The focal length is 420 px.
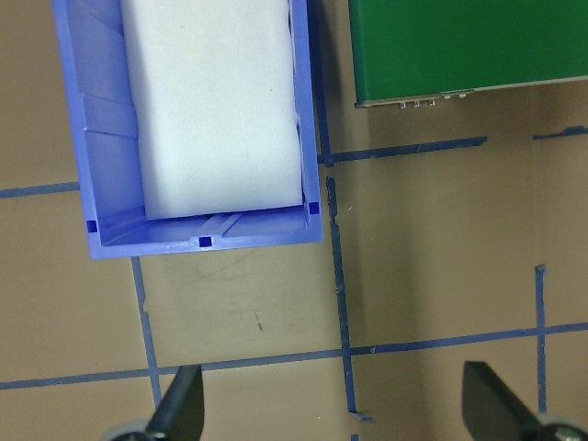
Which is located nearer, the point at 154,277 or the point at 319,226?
the point at 319,226

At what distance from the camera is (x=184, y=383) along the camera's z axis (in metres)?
0.127

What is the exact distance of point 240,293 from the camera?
0.520 m

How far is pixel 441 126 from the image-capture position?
0.485m

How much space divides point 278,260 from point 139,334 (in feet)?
0.655

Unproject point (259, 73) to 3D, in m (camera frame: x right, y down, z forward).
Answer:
(-0.040, -0.155, 0.445)

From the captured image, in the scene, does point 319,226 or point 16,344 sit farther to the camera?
point 16,344

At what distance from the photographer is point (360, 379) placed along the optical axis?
1.754ft

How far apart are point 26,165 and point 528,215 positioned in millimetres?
594

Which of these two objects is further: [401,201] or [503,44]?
[401,201]

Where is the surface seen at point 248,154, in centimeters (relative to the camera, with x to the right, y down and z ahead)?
(-5.3, -7.1, 45.7)

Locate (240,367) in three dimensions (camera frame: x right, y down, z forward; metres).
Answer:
(-0.072, 0.185, 0.535)

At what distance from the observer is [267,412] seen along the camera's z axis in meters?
0.544

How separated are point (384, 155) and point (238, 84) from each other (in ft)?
0.595

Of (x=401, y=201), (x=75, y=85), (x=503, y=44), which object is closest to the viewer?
(x=75, y=85)

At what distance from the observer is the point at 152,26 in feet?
1.440

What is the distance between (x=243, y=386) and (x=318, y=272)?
176 mm

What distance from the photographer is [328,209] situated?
50.2 centimetres

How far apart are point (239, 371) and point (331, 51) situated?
399 mm

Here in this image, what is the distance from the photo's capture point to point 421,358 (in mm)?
529

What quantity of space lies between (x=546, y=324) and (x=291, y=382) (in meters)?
0.322

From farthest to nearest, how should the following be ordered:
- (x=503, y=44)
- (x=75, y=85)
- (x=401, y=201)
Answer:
(x=401, y=201), (x=503, y=44), (x=75, y=85)

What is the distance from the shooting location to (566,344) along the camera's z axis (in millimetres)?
523
